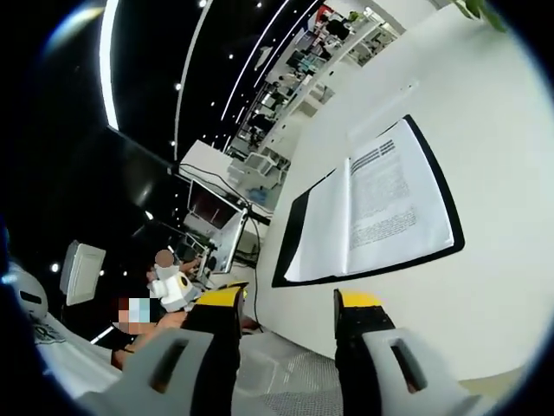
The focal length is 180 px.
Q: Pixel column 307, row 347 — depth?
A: Roughly 26.7 centimeters.
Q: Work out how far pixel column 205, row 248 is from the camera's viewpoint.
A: Roughly 147.1 centimeters.
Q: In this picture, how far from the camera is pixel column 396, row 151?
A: Roughly 29.8 centimeters.
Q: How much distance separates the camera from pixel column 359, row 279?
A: Roughly 26.2 centimeters.
